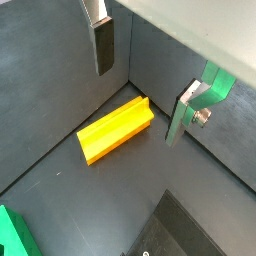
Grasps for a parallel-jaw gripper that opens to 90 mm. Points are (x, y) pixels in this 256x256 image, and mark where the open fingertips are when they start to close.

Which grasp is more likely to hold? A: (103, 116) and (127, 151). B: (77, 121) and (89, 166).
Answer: A

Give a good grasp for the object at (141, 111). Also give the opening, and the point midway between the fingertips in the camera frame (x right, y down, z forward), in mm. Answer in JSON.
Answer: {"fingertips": [[112, 110], [124, 153]], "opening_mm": 86, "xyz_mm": [-15, 2, 325]}

